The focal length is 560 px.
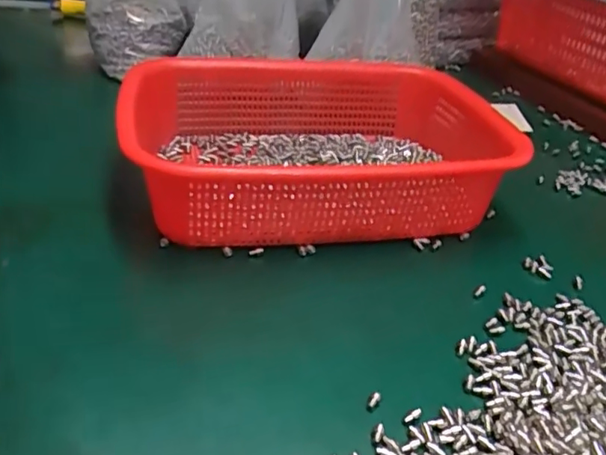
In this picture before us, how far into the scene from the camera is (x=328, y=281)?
380mm

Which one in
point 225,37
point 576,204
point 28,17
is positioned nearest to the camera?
point 576,204

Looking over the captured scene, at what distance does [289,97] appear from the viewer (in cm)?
51.4

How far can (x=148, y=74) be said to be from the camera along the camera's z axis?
0.457 m

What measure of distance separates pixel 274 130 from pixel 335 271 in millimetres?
199

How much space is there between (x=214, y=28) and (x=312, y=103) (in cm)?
15.1

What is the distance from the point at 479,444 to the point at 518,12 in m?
0.594

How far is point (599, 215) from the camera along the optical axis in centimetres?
47.8

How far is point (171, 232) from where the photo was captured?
0.372m

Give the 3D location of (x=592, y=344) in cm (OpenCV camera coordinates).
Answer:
(17.2, 7.0, 33.4)

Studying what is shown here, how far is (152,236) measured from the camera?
38.5 centimetres

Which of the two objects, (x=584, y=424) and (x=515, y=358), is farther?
(x=515, y=358)

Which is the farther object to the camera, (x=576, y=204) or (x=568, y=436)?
(x=576, y=204)

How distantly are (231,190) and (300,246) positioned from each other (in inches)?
2.73

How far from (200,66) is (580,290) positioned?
351 mm

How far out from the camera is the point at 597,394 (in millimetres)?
299

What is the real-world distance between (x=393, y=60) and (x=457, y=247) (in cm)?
21.9

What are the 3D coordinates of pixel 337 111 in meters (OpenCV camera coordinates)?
(0.033, -0.110, 0.532)

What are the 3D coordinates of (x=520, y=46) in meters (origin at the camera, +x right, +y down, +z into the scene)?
(0.268, -0.223, 0.695)

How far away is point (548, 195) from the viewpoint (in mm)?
495

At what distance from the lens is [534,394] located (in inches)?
11.67

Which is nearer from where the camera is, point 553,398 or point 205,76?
point 553,398

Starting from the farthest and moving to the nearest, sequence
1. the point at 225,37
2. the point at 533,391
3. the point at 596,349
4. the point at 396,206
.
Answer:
the point at 225,37 > the point at 396,206 > the point at 596,349 > the point at 533,391
